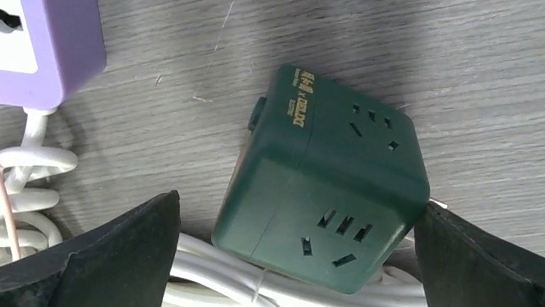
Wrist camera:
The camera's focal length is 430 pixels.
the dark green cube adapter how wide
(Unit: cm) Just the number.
5.7
